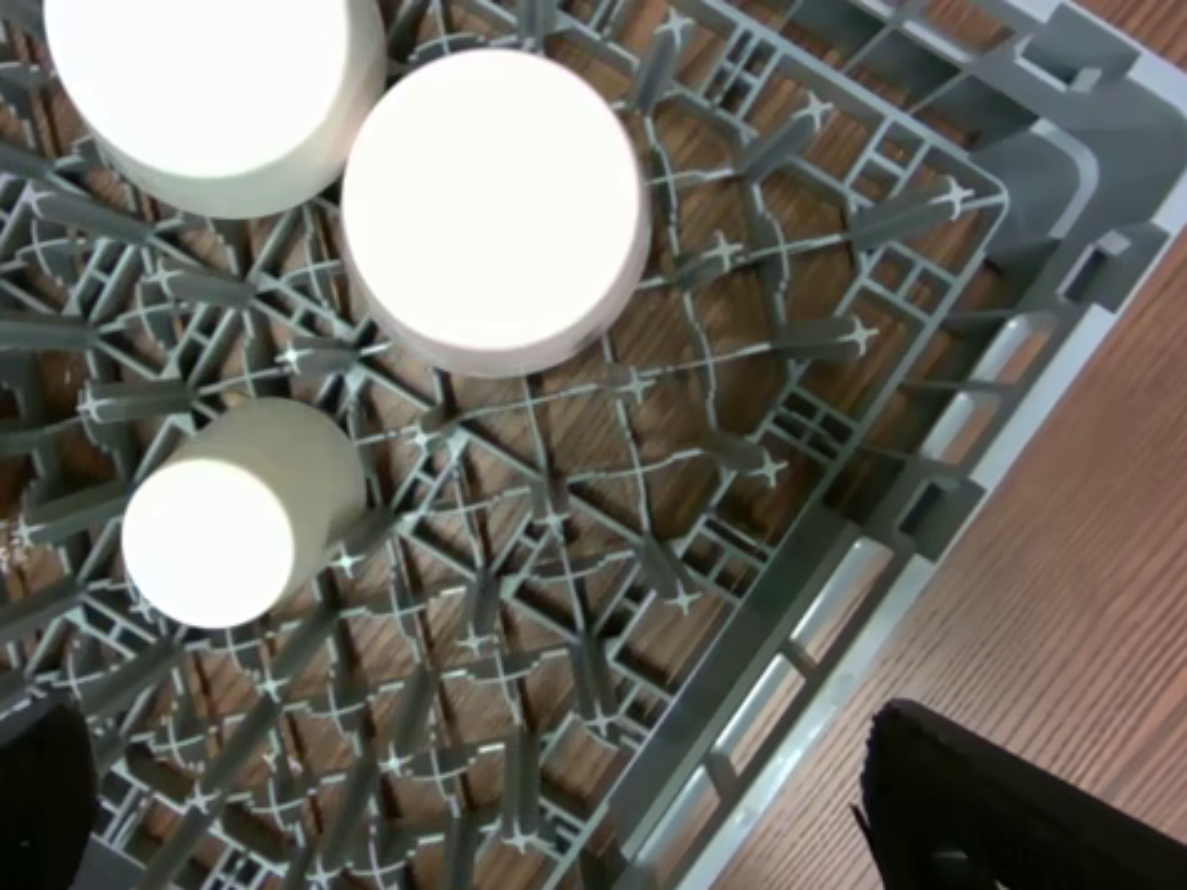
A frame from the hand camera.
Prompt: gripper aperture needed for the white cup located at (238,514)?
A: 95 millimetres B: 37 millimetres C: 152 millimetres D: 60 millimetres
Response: D

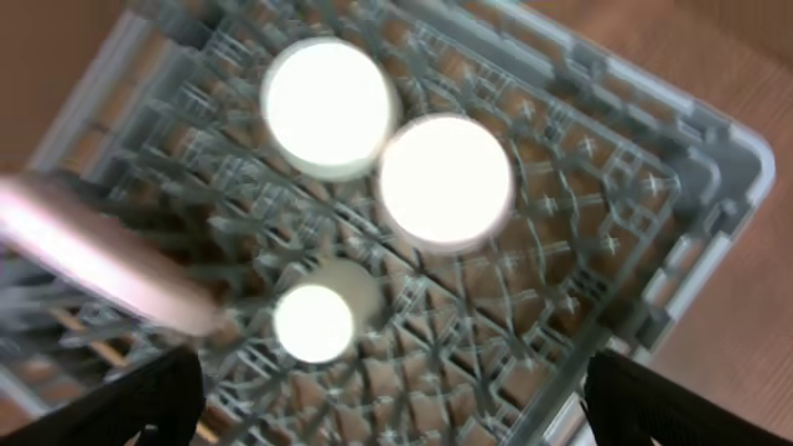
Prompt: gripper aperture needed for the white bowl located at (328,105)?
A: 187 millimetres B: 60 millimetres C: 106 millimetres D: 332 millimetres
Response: C

